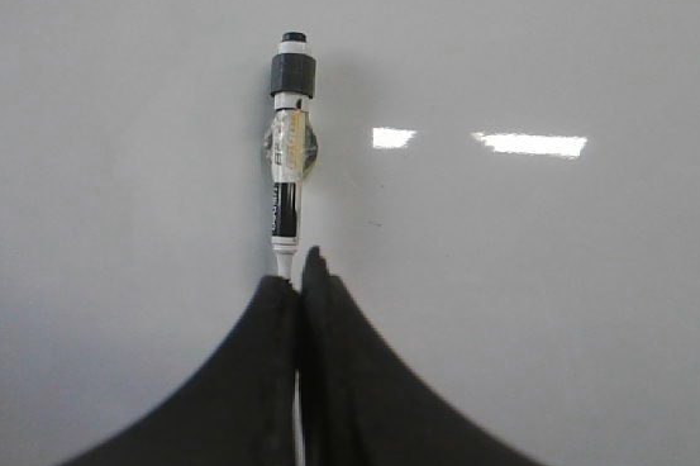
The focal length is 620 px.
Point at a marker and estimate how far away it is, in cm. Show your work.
Position in the image: (290, 137)
Edges: (287, 33), (294, 253)
Span in the image = √((294 - 287)² + (253 - 33)²) = 220 px
Real span ≈ 11.8 cm
Depth = focal length × real span / span in the image = 620 × 11.8 / 220 = 33.3 cm
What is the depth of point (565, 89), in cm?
34.7
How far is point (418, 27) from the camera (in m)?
0.35
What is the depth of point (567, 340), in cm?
34.3
